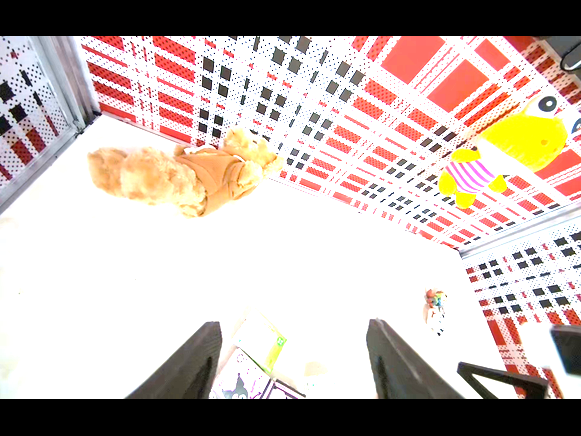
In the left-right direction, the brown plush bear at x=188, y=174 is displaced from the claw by 153 mm to the left.
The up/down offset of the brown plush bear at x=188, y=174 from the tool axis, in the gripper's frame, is 3 mm up.
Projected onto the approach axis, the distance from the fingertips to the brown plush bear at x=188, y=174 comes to 229 mm.
